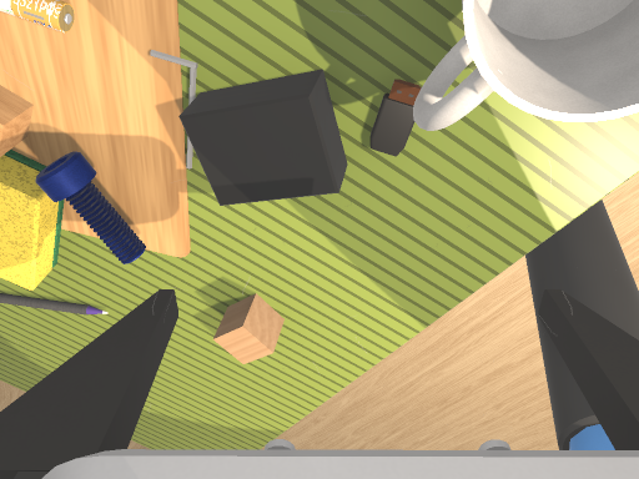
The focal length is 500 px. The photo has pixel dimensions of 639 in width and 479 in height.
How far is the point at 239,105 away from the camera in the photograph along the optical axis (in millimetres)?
234

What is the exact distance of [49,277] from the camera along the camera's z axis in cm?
40.2

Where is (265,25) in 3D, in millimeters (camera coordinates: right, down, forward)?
(-26, -103, 238)

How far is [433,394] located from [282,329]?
4.640ft

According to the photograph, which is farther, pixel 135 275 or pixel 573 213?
pixel 135 275

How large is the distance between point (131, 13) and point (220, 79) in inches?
2.04

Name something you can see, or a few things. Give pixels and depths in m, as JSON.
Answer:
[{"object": "hex key", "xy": [192, 89], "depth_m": 0.263}, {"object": "battery", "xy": [41, 13], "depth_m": 0.240}, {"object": "block", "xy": [267, 139], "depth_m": 0.241}, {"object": "plug", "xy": [395, 119], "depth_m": 0.247}, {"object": "sponge", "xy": [26, 222], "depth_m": 0.315}, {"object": "mug", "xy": [539, 61], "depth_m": 0.194}]

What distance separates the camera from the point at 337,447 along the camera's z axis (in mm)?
2019

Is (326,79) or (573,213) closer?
(326,79)

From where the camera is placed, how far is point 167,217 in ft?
1.09

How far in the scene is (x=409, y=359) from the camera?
1568mm

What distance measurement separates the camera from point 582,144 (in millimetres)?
244

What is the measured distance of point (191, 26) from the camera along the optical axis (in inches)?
9.65

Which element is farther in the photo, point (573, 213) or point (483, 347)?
point (483, 347)

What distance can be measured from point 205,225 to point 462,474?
28.1 centimetres

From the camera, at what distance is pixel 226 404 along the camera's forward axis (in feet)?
1.56

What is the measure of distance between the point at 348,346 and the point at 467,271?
0.12 meters

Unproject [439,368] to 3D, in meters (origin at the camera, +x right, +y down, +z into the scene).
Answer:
(0.381, 0.408, 1.566)
